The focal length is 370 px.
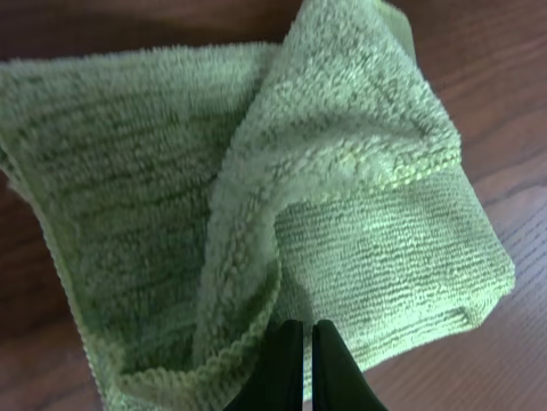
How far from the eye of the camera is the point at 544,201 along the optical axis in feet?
0.668

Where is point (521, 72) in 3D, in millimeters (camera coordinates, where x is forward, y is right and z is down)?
(206, 147, -79)

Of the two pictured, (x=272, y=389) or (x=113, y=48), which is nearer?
(x=272, y=389)

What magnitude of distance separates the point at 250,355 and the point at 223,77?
0.235 feet

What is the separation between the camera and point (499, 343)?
7.17 inches

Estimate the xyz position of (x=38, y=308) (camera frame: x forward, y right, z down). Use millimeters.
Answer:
(118, -71, 31)

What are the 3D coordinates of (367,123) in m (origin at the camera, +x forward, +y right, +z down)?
(0.091, 0.024, -0.020)

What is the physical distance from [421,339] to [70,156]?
0.120 metres

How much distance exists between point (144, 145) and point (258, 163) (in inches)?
1.15

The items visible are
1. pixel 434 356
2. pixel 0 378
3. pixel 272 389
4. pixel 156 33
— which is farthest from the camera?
pixel 434 356

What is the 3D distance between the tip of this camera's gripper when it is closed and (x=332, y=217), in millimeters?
33

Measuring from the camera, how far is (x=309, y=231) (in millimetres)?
101

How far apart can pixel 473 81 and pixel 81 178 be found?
19.4 cm

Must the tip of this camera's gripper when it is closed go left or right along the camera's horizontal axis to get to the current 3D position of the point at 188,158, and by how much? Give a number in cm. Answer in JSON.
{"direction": "left", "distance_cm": 2.8}

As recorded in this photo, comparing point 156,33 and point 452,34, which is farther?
point 452,34

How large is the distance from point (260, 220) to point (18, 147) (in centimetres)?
5.1

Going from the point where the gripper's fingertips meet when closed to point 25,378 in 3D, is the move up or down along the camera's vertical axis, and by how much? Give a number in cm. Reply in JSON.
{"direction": "down", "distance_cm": 1.8}

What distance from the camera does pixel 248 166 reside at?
84mm

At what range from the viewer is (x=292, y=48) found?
0.100 metres

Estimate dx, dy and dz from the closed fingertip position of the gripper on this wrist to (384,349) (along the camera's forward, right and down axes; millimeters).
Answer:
(25, 30, 14)

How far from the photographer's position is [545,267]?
0.654 ft

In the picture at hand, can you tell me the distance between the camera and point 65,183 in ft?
0.273

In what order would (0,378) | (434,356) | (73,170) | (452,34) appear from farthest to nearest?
1. (452,34)
2. (434,356)
3. (0,378)
4. (73,170)

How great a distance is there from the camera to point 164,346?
0.296 feet

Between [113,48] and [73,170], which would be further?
[113,48]

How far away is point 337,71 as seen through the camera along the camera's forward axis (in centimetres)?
9.5

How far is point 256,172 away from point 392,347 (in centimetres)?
8.0
